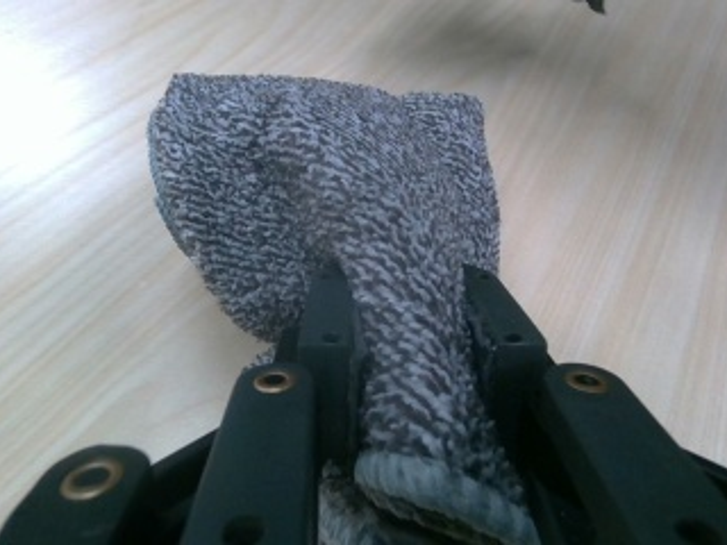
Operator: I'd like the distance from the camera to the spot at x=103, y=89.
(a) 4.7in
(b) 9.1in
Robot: (b) 9.1in
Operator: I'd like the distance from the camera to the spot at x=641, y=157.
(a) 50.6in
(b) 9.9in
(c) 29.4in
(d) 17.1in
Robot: (b) 9.9in
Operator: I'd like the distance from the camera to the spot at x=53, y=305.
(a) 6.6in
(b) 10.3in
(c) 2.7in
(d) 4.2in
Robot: (a) 6.6in
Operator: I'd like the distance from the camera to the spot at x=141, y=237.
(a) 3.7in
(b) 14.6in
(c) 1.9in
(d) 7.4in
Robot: (d) 7.4in
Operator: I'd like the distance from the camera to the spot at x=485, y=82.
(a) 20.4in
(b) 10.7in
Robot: (b) 10.7in
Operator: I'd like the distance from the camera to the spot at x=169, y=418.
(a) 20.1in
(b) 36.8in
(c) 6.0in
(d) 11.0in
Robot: (c) 6.0in
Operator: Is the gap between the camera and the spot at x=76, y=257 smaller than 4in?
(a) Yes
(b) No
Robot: (b) No
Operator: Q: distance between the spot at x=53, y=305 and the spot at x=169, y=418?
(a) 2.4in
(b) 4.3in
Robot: (a) 2.4in
